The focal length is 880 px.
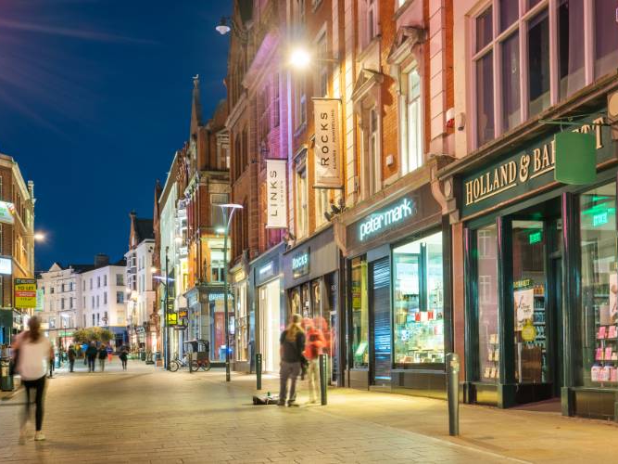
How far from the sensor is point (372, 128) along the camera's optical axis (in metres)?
22.8

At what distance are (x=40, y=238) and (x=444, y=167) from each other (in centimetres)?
3602

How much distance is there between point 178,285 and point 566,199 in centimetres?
6257

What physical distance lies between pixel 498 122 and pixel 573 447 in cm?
756

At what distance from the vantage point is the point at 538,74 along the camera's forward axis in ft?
47.2

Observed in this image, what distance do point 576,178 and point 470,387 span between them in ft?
18.6

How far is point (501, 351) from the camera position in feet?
50.4

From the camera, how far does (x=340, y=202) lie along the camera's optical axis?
24.7 meters

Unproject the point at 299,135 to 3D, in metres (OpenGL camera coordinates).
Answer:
(-0.32, 3.32, -30.27)

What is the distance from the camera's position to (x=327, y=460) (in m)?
9.20

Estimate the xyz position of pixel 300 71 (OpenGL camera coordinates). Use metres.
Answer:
(-0.29, 5.48, -30.25)

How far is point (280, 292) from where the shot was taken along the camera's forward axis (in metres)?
33.9

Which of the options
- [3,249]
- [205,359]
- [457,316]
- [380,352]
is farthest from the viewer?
[3,249]

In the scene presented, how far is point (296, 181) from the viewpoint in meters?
31.0

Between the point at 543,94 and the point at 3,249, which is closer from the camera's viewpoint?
the point at 543,94

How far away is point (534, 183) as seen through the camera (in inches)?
549

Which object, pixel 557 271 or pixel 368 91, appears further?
pixel 368 91

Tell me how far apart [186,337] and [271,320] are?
30888 mm

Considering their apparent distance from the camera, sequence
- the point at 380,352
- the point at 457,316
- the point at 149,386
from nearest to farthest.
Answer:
the point at 457,316 < the point at 380,352 < the point at 149,386

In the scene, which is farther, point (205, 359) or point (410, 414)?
point (205, 359)

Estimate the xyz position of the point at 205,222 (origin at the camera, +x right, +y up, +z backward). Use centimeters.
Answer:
(-699, 66, -5942)

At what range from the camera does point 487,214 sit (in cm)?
1588

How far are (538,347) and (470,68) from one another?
17.8ft
